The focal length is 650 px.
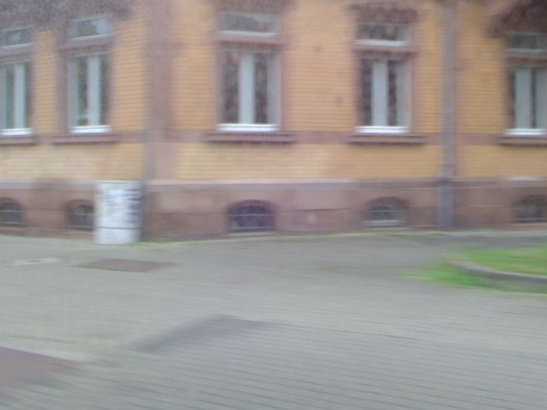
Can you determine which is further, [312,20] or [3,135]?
[3,135]

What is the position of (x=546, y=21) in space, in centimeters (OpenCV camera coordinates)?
(565, -365, 1316)

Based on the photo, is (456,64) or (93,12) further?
(456,64)

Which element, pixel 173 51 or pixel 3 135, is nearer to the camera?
pixel 173 51

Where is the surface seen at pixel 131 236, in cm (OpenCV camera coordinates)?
(-240, 51, 1120)

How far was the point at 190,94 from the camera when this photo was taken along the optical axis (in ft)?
37.0

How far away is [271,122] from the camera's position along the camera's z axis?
39.5 ft

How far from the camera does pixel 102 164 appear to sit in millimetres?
11869

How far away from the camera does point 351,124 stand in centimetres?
1224

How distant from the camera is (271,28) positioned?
11.8 m

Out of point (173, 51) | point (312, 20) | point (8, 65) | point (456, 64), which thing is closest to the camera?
point (173, 51)

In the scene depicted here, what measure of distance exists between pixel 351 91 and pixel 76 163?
17.4ft

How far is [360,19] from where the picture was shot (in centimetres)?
1224

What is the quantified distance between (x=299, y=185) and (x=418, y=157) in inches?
99.9

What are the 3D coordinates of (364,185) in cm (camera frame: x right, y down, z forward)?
(172, -36, 1230)

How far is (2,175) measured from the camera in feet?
42.9

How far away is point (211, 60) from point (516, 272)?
6472mm

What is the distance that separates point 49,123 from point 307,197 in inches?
200

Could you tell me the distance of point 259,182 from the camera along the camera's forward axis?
38.4ft

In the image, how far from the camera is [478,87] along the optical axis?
12.8 m

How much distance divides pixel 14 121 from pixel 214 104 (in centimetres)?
719

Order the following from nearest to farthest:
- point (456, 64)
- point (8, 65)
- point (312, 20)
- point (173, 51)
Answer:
1. point (173, 51)
2. point (312, 20)
3. point (456, 64)
4. point (8, 65)

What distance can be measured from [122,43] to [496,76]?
24.0ft
